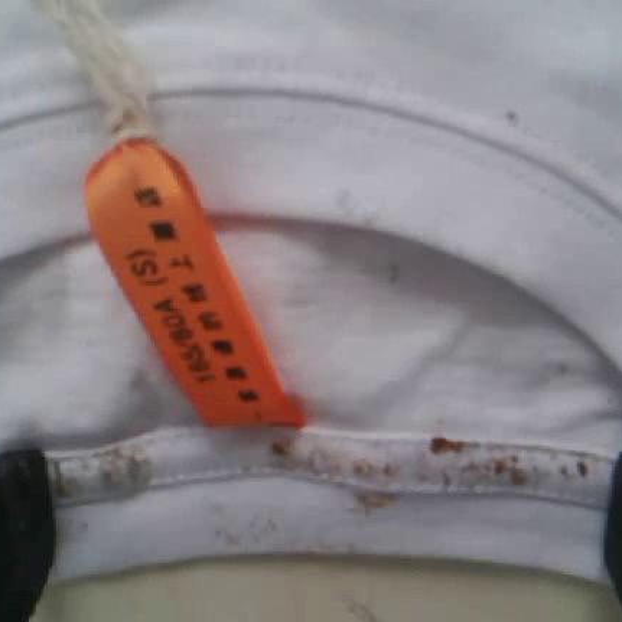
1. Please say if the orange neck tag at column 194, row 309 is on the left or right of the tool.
left
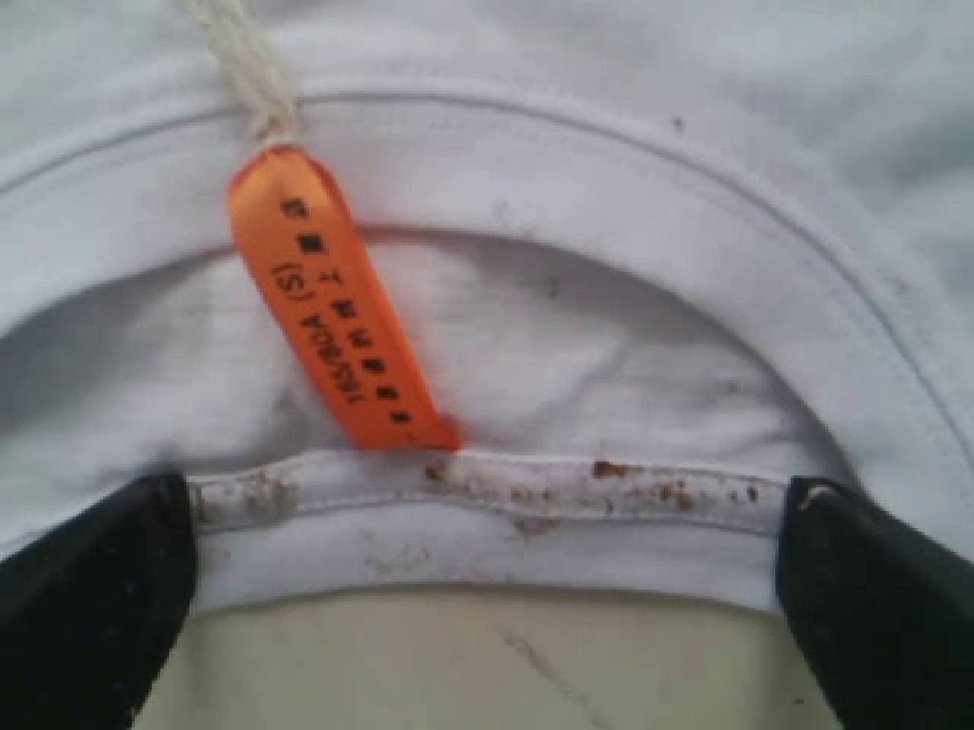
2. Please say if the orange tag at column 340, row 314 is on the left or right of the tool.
left
